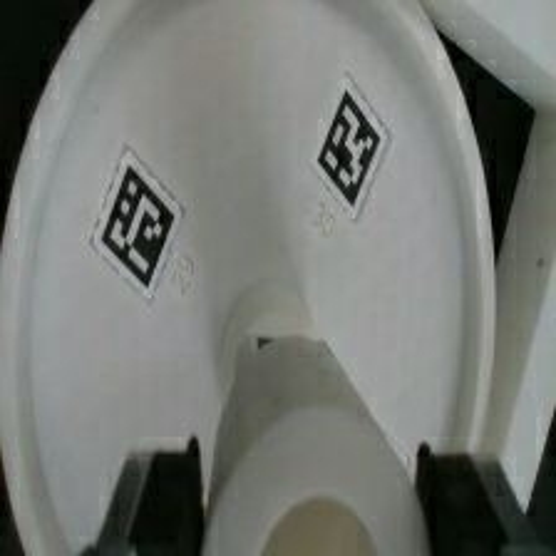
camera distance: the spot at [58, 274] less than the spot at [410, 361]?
yes

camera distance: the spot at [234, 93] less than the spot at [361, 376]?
yes

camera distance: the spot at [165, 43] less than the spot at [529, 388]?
yes

